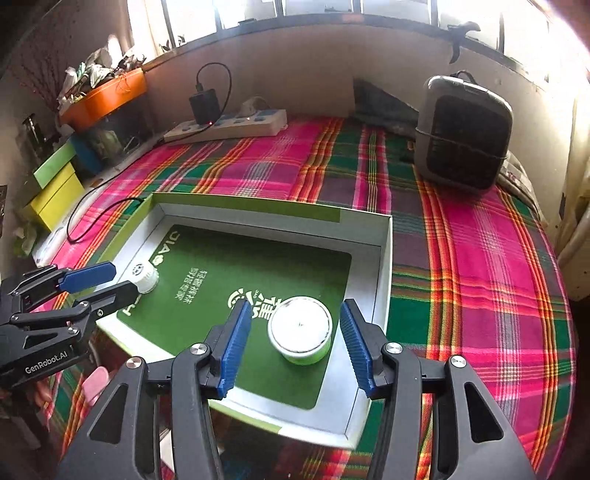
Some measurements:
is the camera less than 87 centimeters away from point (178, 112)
yes
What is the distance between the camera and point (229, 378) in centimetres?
7.3 centimeters
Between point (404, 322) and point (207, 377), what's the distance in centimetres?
13.0 centimeters
